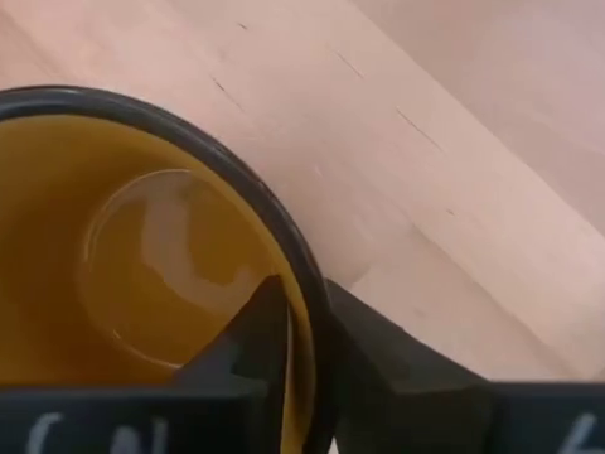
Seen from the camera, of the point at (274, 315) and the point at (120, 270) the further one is the point at (120, 270).
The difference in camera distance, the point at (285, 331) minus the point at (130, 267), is -7.4 centimeters.
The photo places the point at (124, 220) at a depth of 14.9 centimeters.
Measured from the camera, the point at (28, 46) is 16.0 centimeters away.
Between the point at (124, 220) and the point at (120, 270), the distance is 1.9 centimeters.
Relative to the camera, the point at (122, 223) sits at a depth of 14.9 centimeters.
